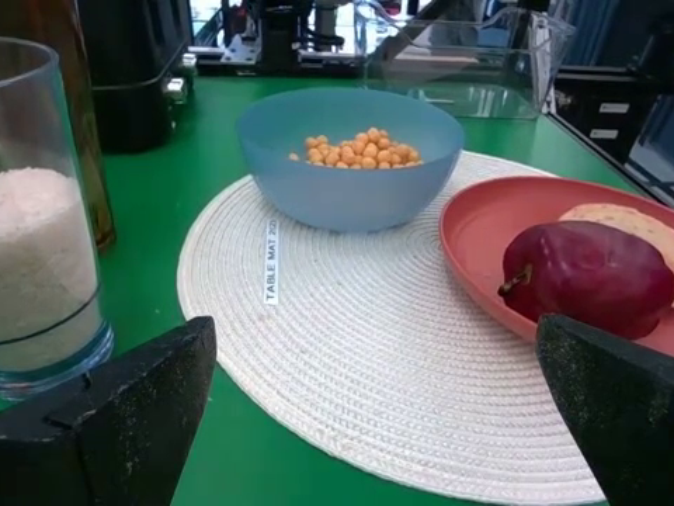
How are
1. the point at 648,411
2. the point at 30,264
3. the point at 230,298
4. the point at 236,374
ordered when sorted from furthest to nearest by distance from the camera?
1. the point at 230,298
2. the point at 236,374
3. the point at 30,264
4. the point at 648,411

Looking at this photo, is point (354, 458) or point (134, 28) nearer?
point (354, 458)

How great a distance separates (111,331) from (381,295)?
0.159 metres

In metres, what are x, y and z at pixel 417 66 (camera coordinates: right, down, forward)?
(0.102, -0.235, 0.575)

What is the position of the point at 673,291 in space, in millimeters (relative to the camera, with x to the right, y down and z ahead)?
(171, 20, 229)

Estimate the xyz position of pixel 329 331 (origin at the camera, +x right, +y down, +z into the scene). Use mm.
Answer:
(-5, 46, 265)

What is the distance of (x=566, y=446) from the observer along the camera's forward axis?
21.1cm

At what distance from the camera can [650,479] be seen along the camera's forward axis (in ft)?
0.239

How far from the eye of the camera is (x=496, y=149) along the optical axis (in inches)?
20.06

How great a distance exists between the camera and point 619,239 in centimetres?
24.1

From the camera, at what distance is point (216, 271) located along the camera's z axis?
0.304 meters

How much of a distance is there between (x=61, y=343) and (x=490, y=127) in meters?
0.521

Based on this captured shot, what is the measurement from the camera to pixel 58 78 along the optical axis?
0.547 ft

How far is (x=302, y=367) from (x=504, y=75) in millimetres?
483

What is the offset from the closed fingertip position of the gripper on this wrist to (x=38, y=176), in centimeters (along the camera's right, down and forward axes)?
(-12.0, -4.8, 5.6)

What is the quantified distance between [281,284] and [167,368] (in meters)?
0.215

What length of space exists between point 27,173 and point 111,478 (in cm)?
13.8

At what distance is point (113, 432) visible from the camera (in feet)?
0.218

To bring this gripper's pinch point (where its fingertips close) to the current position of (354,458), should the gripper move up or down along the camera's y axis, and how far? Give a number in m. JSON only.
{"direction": "down", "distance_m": 0.073}

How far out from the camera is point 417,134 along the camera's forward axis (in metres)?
0.404

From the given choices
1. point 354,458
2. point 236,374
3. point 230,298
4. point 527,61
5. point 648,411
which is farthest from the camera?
point 527,61

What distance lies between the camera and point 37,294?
183 mm

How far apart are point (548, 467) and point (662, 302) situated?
101 millimetres

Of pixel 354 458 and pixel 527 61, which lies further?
pixel 527 61

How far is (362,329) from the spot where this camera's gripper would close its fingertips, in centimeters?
16.0

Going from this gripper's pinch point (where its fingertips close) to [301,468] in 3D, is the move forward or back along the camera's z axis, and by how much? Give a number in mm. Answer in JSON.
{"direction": "forward", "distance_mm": 90}

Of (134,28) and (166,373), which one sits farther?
(134,28)
